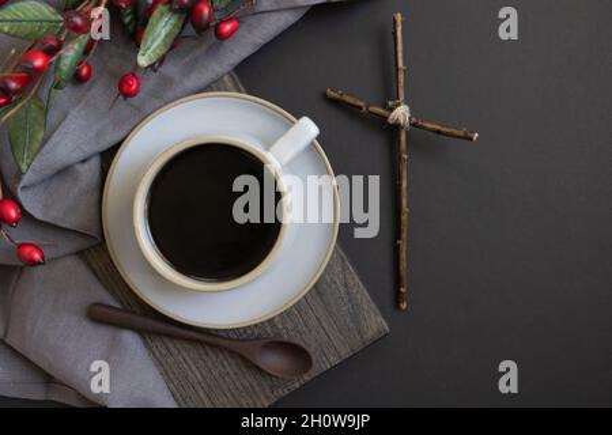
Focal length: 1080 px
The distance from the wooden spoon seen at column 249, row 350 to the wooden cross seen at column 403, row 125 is 0.182 meters.
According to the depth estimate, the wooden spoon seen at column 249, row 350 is 0.712 meters from the camera.
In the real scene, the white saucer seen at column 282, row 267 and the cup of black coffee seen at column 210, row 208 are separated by 0.061 meters, point to point.
